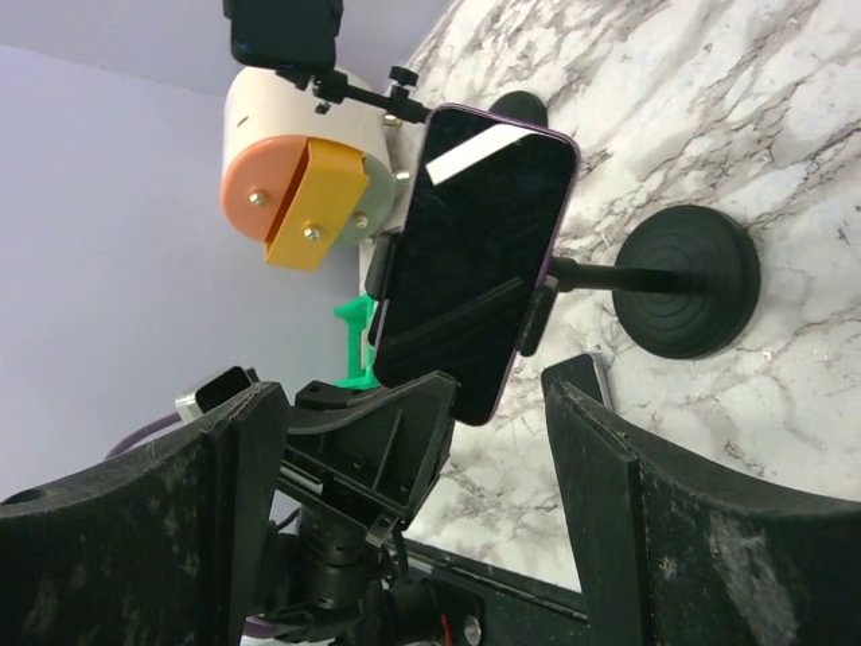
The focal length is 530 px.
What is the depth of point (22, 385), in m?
0.695
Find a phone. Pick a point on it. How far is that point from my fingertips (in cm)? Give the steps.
Where the fingertips would meet: at (413, 396), depth ≈ 14.9 cm
Phone: at (494, 175), depth ≈ 22.4 cm
Forward = object depth − fingertip depth = 22.4 − 14.9 = 7.5 cm
Right of the fingertips ≈ 3.1 cm
Down from the fingertips ≈ -8.4 cm
Distance = √(forward² + right² + down²) = √(7.5² + 3.1² + (-8.4)²) = 11.7 cm
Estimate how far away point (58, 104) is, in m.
0.778
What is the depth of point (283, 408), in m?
0.145
